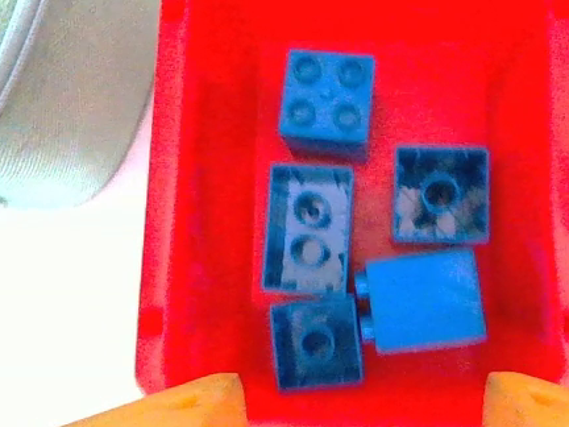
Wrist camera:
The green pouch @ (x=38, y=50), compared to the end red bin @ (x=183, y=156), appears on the left side in the image.
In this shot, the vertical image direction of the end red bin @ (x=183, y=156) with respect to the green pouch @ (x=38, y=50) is down.
